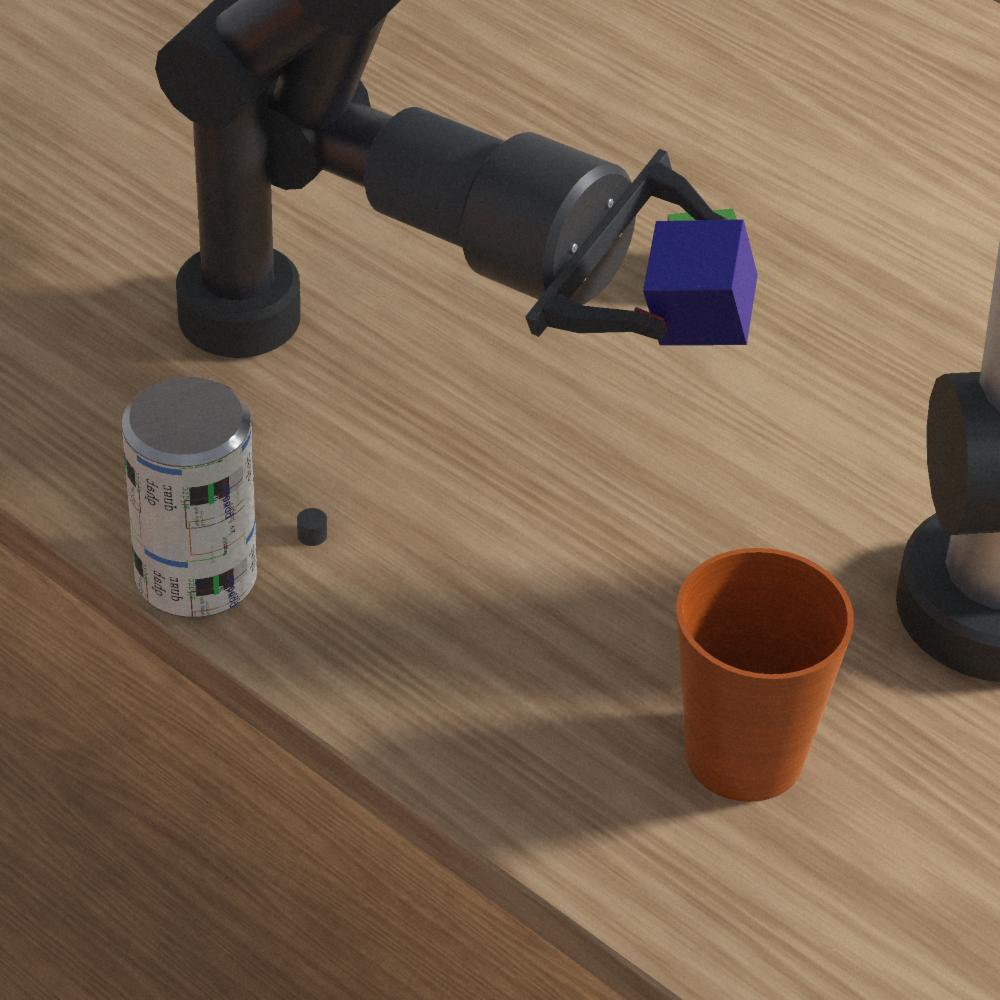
measured depth of point (947, 367) (feet) = 5.6
est. distance the cube @ (701, 281) to the cup @ (764, 634) (feet) = 0.6
range to the cube @ (701, 281) (feet) = 4.8
est. distance the cap @ (312, 527) to the can @ (191, 496) (feet) = 0.4
3D distance between point (360, 677) and point (183, 586) (feet) = 0.3
point (134, 497) to point (458, 181) dist (feet) = 0.8
the cap @ (312, 527) range from camera (feet) = 5.2
sensor-to-can @ (191, 496) distance (feet) = 4.8
